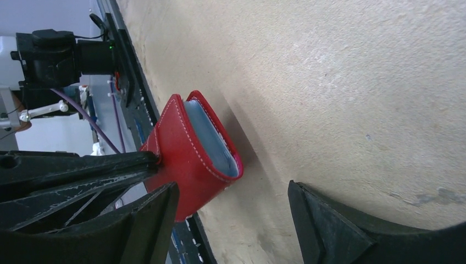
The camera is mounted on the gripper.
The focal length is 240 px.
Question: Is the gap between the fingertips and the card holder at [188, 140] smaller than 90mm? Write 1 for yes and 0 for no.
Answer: 1

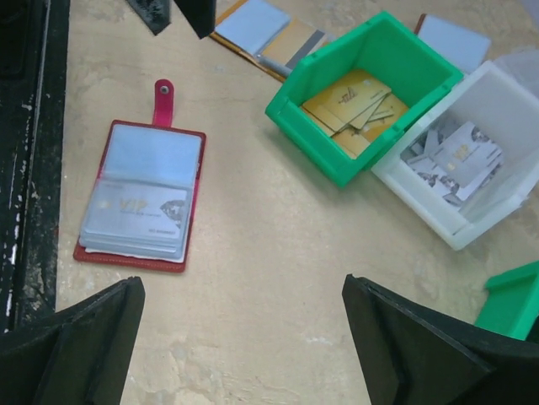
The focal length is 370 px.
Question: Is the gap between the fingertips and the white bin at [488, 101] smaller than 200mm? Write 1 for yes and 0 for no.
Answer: 0

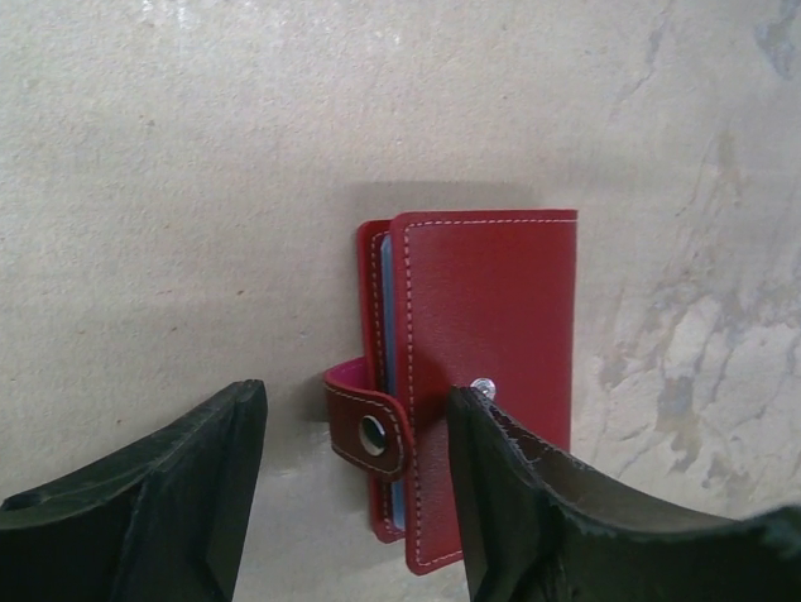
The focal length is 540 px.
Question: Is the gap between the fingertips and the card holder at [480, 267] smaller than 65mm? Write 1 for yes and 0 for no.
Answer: 1

